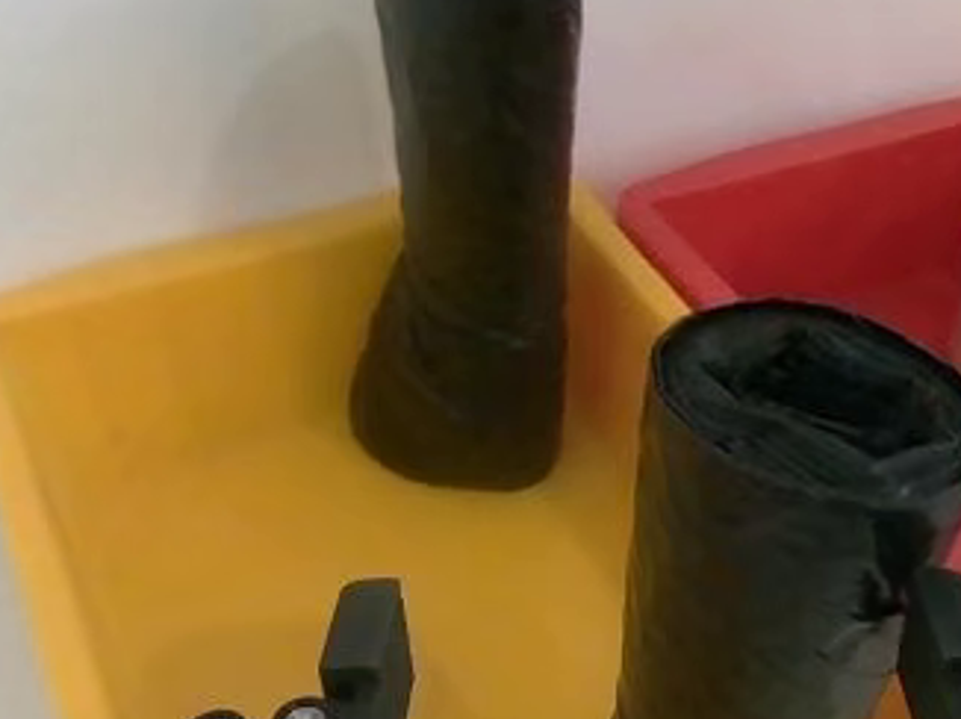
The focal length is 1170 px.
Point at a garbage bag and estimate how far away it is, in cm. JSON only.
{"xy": [455, 402], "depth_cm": 33.8}
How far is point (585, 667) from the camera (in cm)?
32.6
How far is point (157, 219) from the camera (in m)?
0.319
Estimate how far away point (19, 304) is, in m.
0.306
